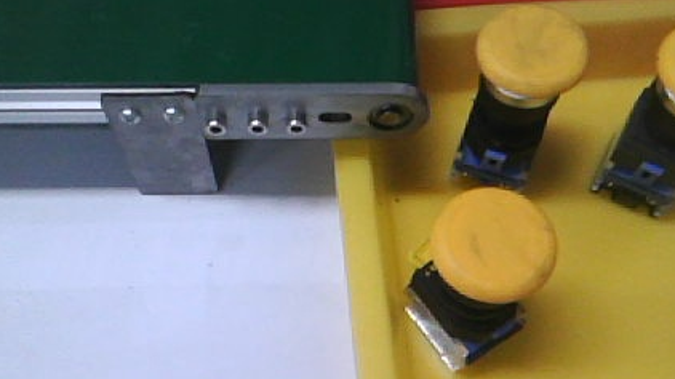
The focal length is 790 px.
1. Give your best guess for how wide the yellow mushroom-capped button at [495, 242] is. Answer in mm.
37 mm
